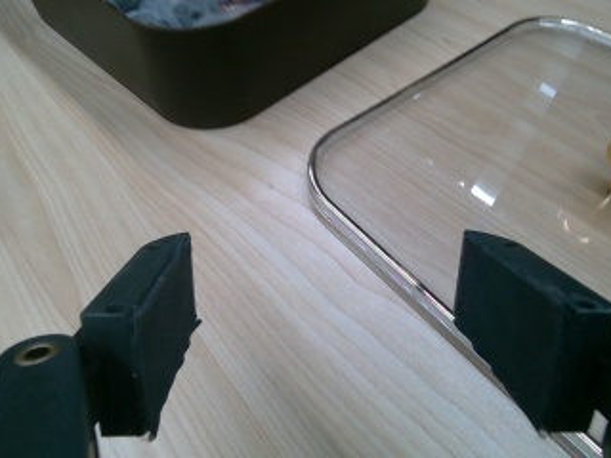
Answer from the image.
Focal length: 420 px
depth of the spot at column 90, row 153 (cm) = 23.8
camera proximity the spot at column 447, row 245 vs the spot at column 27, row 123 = spot at column 447, row 245
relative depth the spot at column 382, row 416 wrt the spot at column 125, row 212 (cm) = -5.5
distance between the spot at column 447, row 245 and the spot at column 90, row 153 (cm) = 20.4
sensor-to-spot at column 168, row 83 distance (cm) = 22.5
